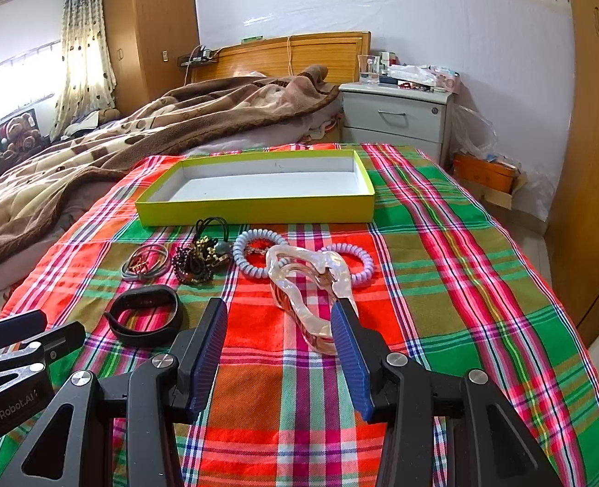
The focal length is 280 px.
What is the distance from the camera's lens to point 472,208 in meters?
0.320

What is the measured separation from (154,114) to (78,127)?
4.038ft

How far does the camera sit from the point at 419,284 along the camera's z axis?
8.91 inches

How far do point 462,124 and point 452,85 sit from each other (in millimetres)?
175

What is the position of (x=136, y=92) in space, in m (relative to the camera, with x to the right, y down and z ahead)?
(-1.255, -1.183, 1.725)

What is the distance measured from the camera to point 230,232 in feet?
0.976

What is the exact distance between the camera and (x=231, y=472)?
0.111 metres

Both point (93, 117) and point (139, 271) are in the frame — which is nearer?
point (139, 271)

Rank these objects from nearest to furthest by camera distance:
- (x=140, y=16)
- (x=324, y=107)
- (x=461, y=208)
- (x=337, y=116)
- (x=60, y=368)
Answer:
(x=60, y=368) < (x=461, y=208) < (x=324, y=107) < (x=337, y=116) < (x=140, y=16)

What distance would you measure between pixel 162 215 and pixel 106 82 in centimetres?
262.5

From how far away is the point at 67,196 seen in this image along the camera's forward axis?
17.90 inches

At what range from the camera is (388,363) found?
0.254 feet

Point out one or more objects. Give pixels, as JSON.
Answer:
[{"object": "clip", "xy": [309, 294]}]

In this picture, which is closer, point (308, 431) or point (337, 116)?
point (308, 431)

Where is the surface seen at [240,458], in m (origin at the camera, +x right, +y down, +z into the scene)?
(-0.029, 0.116, 0.119)

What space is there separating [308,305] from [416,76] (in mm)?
1096

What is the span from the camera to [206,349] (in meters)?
0.084

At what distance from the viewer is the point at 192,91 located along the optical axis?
134.9cm
